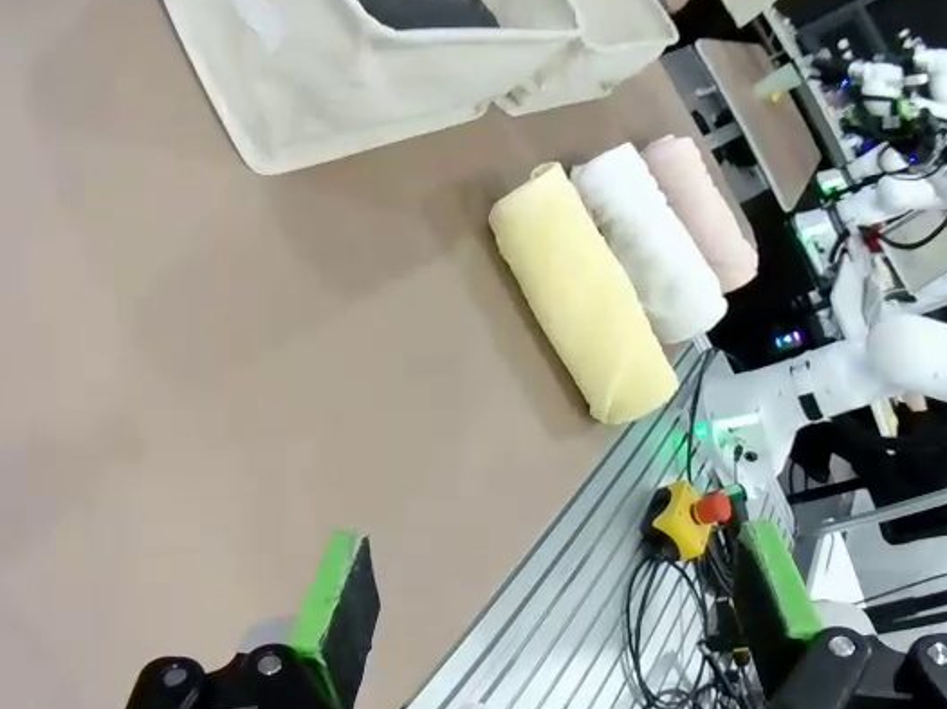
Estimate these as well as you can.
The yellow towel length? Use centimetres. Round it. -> 21 cm
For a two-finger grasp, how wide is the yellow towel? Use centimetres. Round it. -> 8 cm
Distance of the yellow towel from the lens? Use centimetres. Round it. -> 51 cm
